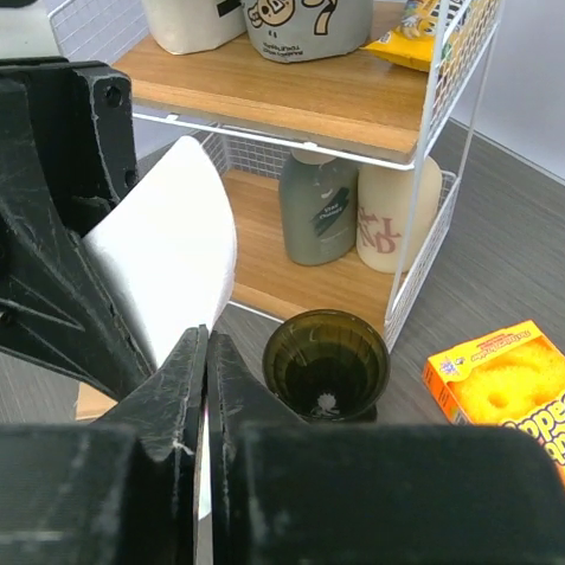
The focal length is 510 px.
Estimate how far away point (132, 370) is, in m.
0.18
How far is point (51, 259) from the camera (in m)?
0.17
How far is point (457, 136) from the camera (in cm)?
68.5
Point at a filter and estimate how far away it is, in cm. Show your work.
Position in the image: (167, 251)
Endpoints: (138, 183), (213, 323)
Span in pixels = √((213 - 138)² + (323 - 183)²) = 159 px
Actual span ≈ 4.5 cm
Distance from the camera = focal length · actual span / span in pixels = 510 · 4.5 / 159 = 14.4 cm
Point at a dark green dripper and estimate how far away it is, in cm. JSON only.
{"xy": [327, 364], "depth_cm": 48.8}
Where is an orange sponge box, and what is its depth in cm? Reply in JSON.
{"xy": [540, 405], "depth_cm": 41.5}
